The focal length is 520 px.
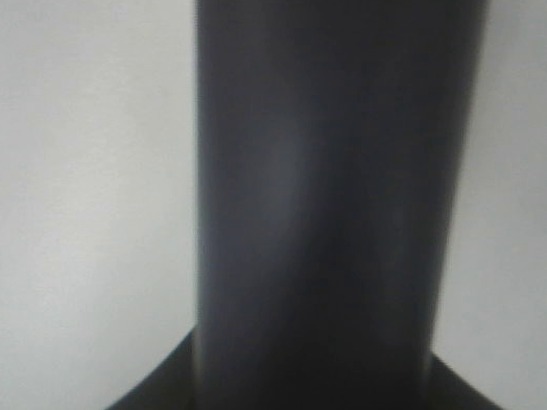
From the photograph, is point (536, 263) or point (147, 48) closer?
point (147, 48)

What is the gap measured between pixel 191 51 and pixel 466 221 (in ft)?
0.466

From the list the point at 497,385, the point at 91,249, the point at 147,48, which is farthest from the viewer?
the point at 497,385

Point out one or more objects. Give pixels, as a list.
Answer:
- grey-handled brush (325,232)

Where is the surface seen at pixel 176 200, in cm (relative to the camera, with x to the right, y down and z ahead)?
(-4.2, -0.2, 23.2)

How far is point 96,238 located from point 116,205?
0.061 ft

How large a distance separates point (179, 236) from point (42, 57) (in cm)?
9.1

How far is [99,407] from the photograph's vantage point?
269 mm

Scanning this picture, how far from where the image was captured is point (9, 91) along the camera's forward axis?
21.6cm

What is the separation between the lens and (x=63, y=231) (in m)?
0.236

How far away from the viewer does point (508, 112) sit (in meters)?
0.221

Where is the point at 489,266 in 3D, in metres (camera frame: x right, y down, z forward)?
(0.102, 0.029, 0.245)

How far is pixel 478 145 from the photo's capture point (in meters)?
0.225

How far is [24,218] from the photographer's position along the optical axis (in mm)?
234

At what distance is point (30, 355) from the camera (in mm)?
257

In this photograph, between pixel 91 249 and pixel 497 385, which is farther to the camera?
pixel 497 385

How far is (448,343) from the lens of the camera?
0.259 metres

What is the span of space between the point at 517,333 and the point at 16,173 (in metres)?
0.244
